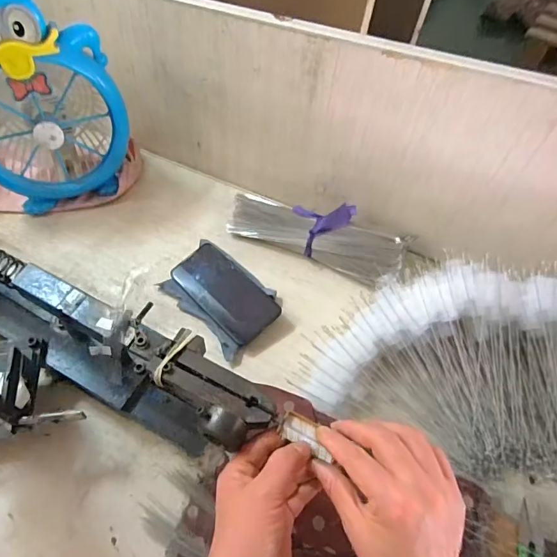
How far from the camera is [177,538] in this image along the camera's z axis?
0.413 meters

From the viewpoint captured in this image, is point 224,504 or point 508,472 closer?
point 224,504

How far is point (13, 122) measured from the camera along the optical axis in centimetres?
63.8

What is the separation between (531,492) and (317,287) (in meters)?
0.340

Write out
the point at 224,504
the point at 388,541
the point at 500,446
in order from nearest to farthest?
the point at 388,541 < the point at 224,504 < the point at 500,446

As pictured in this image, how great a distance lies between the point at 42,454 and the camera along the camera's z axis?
451 millimetres

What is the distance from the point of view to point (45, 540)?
402mm

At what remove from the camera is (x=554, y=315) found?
0.523 meters

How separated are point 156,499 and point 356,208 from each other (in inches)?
18.63

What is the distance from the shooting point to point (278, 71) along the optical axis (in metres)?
0.544

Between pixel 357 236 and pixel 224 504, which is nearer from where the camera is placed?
pixel 224 504

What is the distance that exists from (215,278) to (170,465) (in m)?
0.254

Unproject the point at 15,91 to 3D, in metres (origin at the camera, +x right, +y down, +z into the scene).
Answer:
(-0.349, -0.248, 0.518)

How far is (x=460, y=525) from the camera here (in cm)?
29.5

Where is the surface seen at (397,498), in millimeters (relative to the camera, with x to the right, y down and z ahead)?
(75, 142, 271)

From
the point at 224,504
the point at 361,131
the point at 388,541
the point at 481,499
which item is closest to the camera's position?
the point at 388,541

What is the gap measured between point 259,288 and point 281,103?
10.03 inches

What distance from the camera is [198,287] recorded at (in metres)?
0.581

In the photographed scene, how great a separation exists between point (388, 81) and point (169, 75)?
0.322 meters

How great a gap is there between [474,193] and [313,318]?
0.255 m

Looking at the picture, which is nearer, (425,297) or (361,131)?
(425,297)

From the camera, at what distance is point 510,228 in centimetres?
56.5

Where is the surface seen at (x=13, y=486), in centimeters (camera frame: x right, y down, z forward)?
(-30.1, 23.7, 42.9)
